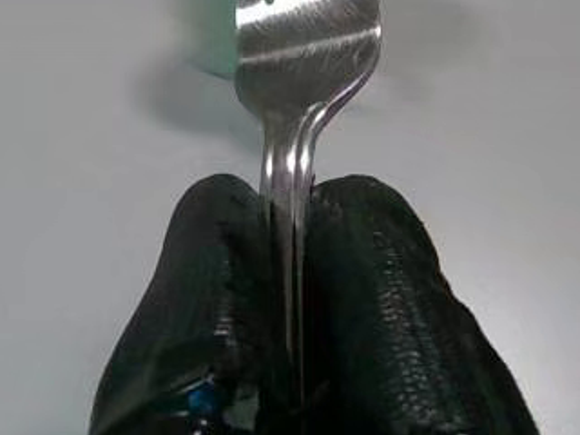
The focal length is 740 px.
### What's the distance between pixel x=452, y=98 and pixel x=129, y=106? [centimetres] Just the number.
14.0

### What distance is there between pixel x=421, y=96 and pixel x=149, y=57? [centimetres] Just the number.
13.2

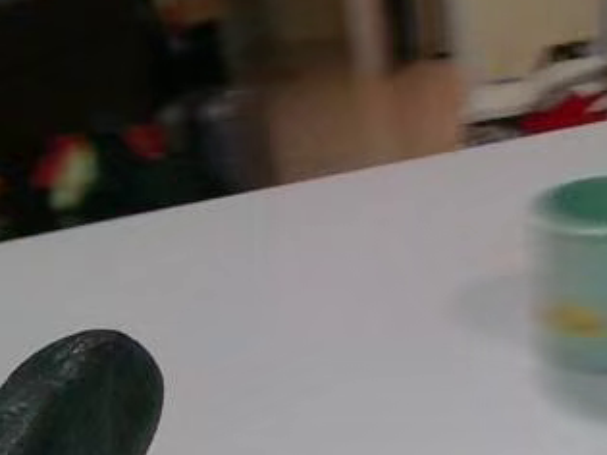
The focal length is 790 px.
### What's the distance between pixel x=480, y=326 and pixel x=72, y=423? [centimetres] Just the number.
37.8

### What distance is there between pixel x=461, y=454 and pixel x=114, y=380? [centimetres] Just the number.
27.3

